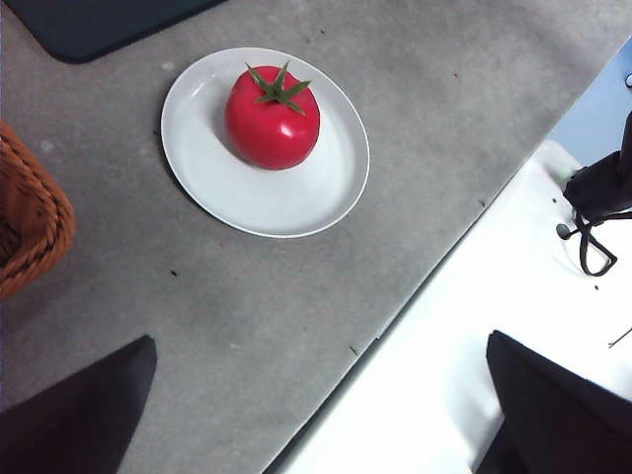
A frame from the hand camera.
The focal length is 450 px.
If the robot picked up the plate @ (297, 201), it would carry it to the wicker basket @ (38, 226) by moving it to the left in the frame.
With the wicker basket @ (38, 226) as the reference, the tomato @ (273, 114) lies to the right in the picture.
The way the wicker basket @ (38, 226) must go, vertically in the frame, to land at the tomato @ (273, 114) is up.
